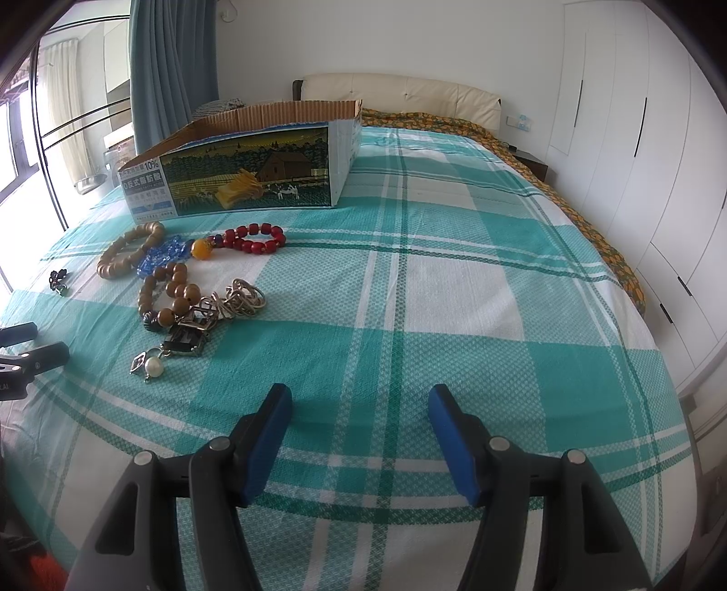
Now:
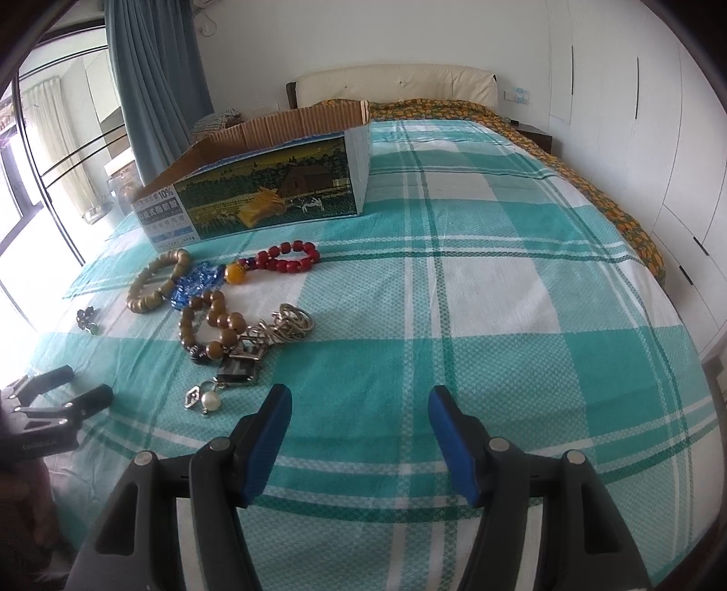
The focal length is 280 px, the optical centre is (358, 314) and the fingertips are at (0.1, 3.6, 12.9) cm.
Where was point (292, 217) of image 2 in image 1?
[268, 202]
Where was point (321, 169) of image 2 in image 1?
[301, 157]
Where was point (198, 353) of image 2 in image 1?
[151, 319]
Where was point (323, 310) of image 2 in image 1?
[279, 291]
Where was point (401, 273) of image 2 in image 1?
[363, 264]
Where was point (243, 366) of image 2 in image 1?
[190, 335]
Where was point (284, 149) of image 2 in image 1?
[268, 133]
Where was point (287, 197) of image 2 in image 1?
[265, 182]
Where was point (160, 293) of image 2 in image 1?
[129, 261]
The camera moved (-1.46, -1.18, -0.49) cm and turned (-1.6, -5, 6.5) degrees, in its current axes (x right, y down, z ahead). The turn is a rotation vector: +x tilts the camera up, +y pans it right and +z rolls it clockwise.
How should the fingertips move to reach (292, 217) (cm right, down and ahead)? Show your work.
In image 1: (268, 202)
Lens distortion: too large to triangulate
Depth by eye ≈ 25.9 cm
Right of the camera ≈ -6.5 cm
Down from the camera ≈ -9.6 cm
Offset = (right, down, depth) − fingertips = (-6.5, -9.6, 25.9) − (0.1, 3.6, 12.9) = (-6.6, -13.2, 13.0) cm
Would the fingertips close on that exact spot? no
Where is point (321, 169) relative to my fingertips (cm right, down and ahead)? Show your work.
In image 1: (301, 157)
Lens distortion: too large to triangulate
Depth by eye ≈ 22.0 cm
Right of the camera ≈ -3.3 cm
Down from the camera ≈ -12.6 cm
Offset = (right, down, depth) − fingertips = (-3.3, -12.6, 22.0) − (0.1, 3.6, 12.9) = (-3.4, -16.2, 9.1) cm
Would the fingertips close on that exact spot? no
